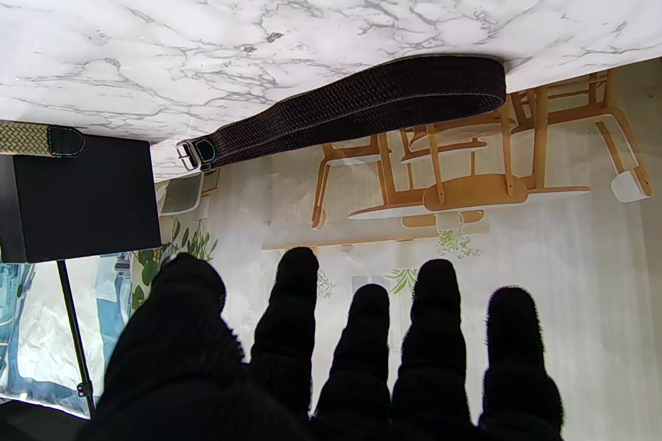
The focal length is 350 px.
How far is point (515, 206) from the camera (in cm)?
61.0
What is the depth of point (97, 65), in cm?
25.3
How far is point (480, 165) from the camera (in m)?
0.633
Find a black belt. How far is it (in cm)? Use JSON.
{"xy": [417, 90], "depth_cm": 29.3}
